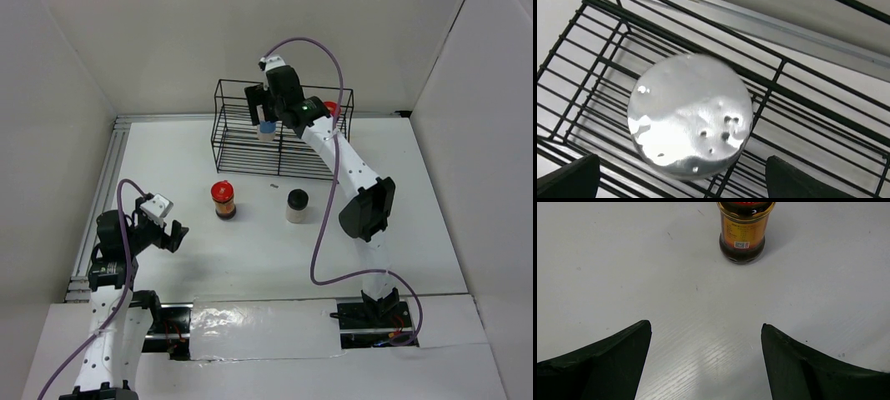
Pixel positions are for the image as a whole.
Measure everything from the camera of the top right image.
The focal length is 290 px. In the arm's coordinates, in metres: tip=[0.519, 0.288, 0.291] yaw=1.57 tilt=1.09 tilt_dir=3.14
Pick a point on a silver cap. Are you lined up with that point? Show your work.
Silver cap: pixel (689, 116)
Spot straight below the gripper: (681, 161)
Gap right in the image ~ 0.005 m
Gap up in the image ~ 0.018 m
Image right, in the arm's axes = (cos(yaw), sin(yaw)) = (cos(1.57), sin(1.57)) = (0.001, 1.000)
Image up, in the arm's axes = (-sin(yaw), cos(yaw)) = (-1.000, 0.001)
Move = gap right * image right + gap up * image up = 0.005 * (0.001, 1.000) + 0.018 * (-1.000, 0.001) = (-0.018, 0.005) m
Target = tip + move = (0.519, 0.288) + (-0.018, 0.005) = (0.501, 0.293) m
Length of the move = sqrt((-0.018)**2 + 0.005**2) = 0.019 m
Lined up (within 0.02 m)? 0.019 < 0.02, so yes
